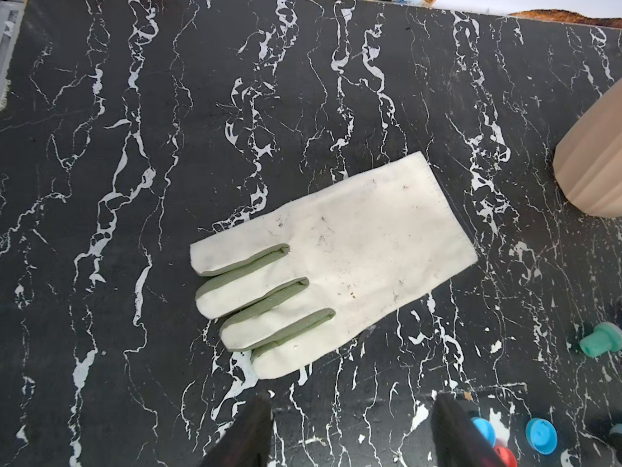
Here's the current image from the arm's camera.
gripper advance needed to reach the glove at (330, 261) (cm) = 18.4
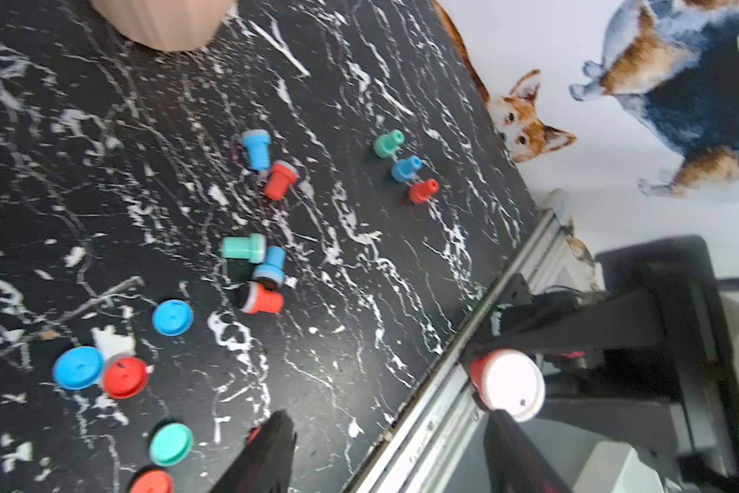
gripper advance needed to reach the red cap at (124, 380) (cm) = 12.2
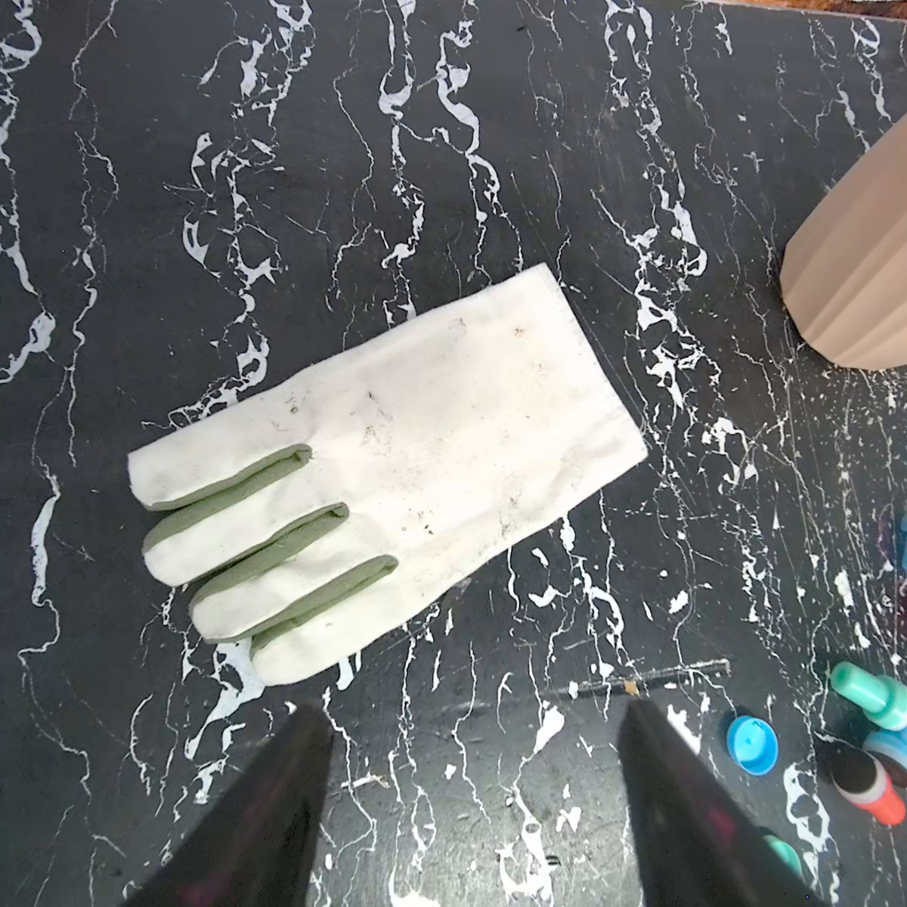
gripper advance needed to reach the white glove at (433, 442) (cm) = 18.6
